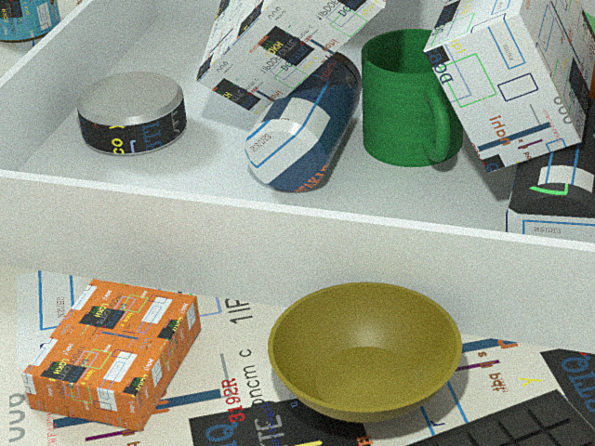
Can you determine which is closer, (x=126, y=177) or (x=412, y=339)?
(x=412, y=339)

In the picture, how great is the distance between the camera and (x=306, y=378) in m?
0.63

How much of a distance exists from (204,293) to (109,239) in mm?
71

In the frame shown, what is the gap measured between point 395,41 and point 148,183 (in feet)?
0.72

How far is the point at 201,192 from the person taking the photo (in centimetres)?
80.5

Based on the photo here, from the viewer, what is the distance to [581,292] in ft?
2.04

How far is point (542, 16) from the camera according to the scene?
2.283 ft

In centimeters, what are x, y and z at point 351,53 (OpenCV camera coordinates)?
(4.9, -15.3, 98.0)

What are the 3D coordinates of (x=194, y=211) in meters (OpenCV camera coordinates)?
(-0.064, -0.007, 0.672)

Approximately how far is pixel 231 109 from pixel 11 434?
377 millimetres

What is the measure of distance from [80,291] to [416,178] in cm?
26.0

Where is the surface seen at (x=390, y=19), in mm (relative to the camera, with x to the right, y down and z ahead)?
(85, -187, 993)

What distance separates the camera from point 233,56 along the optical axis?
0.77m

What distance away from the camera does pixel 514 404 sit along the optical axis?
0.61 meters

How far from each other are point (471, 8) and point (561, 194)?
0.449 ft

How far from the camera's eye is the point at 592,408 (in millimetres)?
610

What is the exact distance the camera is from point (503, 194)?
783 mm

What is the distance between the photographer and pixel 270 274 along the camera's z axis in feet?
2.24

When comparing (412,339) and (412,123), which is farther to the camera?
(412,123)

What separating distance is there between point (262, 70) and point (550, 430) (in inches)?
13.24

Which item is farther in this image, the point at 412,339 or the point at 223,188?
the point at 223,188
